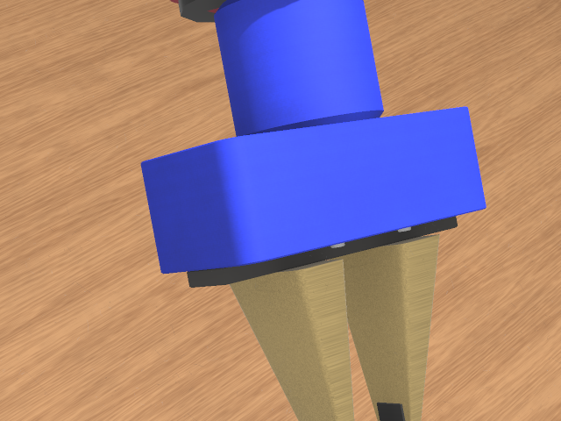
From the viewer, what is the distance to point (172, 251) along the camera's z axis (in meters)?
0.343

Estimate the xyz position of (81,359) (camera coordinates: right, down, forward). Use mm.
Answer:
(-289, 217, 1440)

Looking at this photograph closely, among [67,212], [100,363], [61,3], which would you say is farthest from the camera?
[61,3]

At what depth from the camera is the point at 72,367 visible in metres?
1.429

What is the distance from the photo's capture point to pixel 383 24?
208.2cm

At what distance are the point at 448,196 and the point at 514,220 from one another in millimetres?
1479

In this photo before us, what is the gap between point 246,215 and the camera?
31.3cm

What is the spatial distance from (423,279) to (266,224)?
0.276 feet

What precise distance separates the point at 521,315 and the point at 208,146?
143.3 centimetres

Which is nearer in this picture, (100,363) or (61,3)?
(100,363)

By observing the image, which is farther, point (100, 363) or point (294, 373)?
point (100, 363)

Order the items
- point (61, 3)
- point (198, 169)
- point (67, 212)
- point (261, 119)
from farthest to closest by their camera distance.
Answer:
point (61, 3), point (67, 212), point (261, 119), point (198, 169)

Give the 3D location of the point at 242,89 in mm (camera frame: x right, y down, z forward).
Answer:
(-14, -43, 353)

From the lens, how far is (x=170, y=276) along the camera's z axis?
156.4cm

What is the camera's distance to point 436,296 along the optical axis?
5.433ft

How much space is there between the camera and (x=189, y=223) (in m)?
0.332

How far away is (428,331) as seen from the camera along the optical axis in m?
0.376

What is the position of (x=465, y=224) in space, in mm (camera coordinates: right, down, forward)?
(333, 26, 1772)

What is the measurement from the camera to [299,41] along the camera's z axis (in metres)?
0.342

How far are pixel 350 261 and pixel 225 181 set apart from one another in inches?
3.55

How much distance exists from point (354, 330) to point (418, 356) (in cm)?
3.0

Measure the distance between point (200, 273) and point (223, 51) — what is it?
0.083m

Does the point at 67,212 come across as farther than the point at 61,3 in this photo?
No
